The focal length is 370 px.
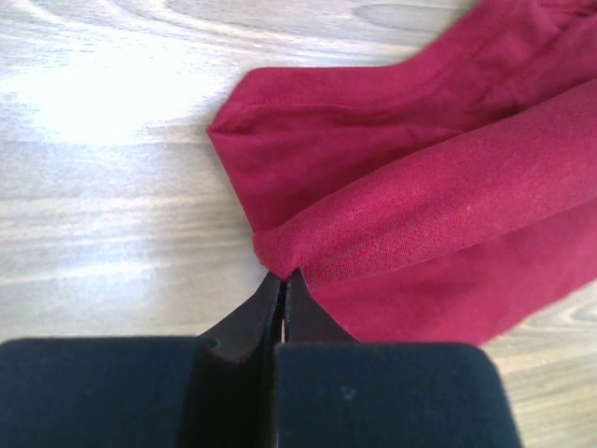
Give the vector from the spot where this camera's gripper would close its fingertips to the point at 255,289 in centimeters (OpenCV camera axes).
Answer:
(-2.1, 1.8, 7.1)

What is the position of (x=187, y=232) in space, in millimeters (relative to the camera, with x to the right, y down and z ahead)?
(-62, 2, 201)

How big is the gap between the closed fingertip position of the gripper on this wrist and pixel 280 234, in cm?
1.7

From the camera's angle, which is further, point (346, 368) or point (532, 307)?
point (532, 307)

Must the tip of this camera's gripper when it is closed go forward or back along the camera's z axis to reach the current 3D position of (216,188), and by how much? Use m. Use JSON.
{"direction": "forward", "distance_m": 0.050}

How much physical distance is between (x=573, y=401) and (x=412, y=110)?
1.032ft

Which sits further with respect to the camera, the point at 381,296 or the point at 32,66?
the point at 381,296

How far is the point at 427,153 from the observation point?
0.578ft

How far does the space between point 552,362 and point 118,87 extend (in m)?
0.379

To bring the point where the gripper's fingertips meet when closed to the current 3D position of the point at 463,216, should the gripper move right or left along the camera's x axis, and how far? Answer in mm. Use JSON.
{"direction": "right", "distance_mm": 82}

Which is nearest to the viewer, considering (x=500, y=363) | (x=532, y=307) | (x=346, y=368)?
(x=346, y=368)

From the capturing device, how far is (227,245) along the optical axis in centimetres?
20.8

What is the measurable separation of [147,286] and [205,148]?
0.270ft

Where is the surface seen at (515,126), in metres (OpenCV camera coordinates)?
(0.106, -0.050, 0.178)

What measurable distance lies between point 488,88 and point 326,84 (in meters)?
0.106

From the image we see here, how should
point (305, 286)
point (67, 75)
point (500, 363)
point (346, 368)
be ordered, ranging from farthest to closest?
point (500, 363) > point (67, 75) > point (305, 286) > point (346, 368)

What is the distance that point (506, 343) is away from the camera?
28.8 cm

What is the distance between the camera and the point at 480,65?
0.217 m

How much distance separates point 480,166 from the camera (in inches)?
6.68

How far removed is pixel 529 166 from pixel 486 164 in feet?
0.063

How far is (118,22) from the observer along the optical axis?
16.8 cm

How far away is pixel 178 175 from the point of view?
192mm

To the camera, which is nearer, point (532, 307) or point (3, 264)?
point (3, 264)

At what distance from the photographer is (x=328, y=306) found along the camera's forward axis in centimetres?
22.1

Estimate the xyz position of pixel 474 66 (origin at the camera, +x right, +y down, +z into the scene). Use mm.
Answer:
(104, -97, 216)

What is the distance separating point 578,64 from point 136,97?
0.268m

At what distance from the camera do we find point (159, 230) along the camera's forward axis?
196 mm
